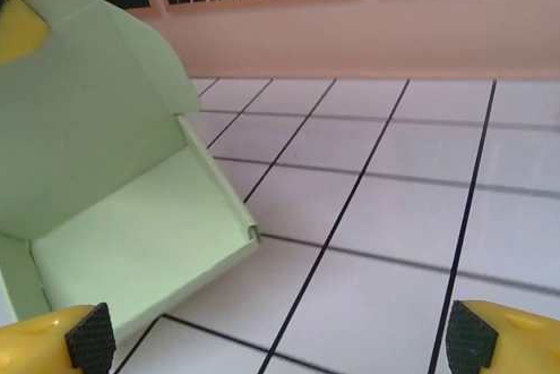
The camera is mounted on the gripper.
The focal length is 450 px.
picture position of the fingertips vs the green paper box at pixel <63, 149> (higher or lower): lower
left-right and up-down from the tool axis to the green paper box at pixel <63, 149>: left 14.3 cm and down 5.5 cm
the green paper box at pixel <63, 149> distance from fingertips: 25.8 cm
